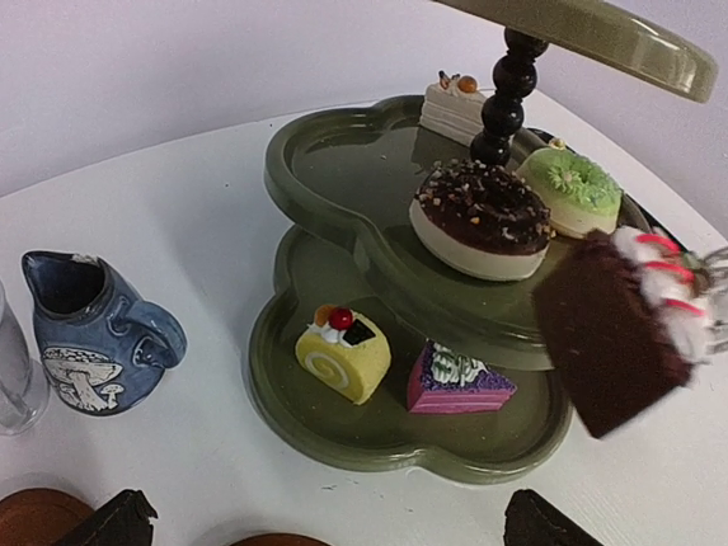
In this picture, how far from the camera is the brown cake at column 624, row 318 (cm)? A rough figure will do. Approximately 9 cm.
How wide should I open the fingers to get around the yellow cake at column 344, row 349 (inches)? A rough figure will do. Approximately 2 in.
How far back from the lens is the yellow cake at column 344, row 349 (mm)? Approximately 261 mm.
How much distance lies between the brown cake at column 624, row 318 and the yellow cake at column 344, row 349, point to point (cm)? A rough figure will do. Approximately 19 cm.
